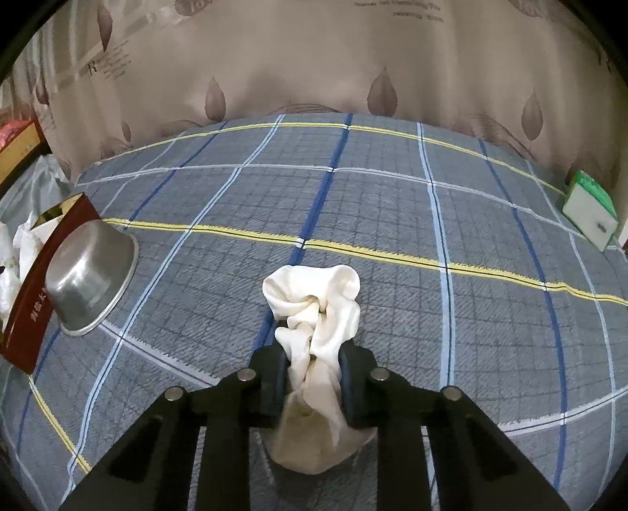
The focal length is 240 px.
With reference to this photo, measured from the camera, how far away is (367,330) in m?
0.13

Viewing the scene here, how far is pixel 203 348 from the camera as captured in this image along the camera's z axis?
123mm

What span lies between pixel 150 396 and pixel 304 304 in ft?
0.36

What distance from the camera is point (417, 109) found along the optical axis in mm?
278

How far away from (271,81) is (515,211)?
0.38m

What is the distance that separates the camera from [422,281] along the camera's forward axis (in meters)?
0.15

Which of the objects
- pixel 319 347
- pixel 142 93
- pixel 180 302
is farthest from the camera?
pixel 142 93

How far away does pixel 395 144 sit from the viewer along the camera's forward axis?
0.869 feet

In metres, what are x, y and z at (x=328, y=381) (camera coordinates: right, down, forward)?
(0.006, 0.045, 0.086)

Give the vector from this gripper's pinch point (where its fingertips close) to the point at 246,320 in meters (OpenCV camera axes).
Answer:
(-0.040, -0.005, 0.006)

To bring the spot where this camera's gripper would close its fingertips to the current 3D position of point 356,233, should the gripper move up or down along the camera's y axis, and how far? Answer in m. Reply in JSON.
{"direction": "up", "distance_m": 0.061}

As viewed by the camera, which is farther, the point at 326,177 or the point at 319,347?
the point at 326,177

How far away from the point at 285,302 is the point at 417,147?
265mm

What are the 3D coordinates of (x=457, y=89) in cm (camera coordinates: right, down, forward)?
(21.1, -25.8, 23.3)

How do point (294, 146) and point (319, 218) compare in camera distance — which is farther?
point (294, 146)

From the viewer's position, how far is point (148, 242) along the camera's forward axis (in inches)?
7.39

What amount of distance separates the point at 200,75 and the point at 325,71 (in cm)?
21.7

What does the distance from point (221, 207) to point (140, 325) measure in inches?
4.97

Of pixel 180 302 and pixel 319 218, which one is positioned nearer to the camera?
pixel 180 302

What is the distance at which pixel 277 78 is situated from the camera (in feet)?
0.94

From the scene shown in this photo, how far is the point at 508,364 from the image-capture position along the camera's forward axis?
0.10 m

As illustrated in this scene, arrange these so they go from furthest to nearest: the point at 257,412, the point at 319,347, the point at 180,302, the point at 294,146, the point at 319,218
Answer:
the point at 294,146 > the point at 319,218 > the point at 180,302 > the point at 319,347 > the point at 257,412

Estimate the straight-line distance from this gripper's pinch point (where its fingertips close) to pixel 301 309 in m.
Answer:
0.02

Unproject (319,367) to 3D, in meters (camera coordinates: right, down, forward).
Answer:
(0.003, 0.041, 0.091)

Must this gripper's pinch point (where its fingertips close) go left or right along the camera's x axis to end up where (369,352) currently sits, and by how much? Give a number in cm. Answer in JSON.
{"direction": "right", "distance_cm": 2.2}

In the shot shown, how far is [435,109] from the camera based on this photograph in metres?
0.27

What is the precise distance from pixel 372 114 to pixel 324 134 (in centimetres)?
9.9
